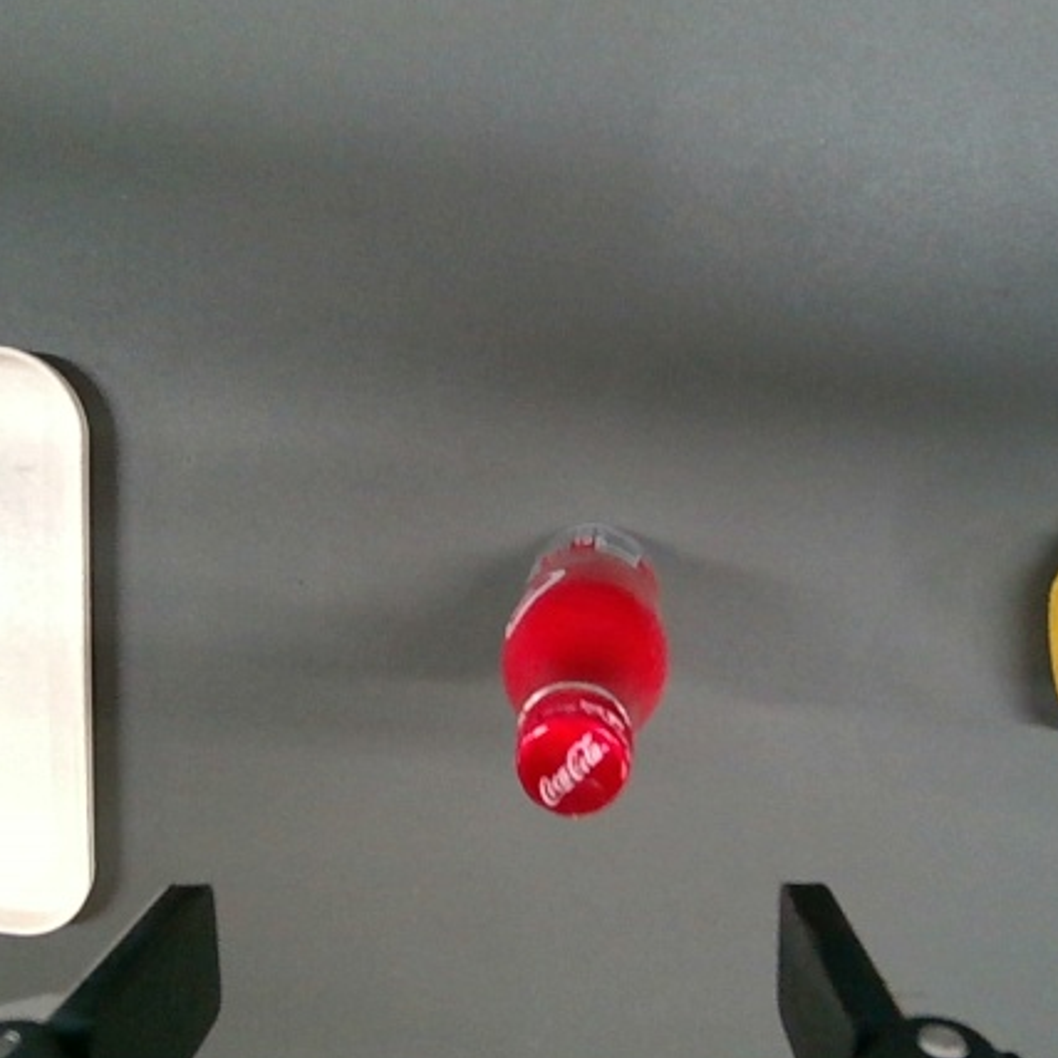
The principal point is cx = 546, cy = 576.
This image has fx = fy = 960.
Find the coke bottle in the camera frame (x forward, y left, z up) and report its coordinates in cm. Answer: (26.6, -1.2, -1.9)
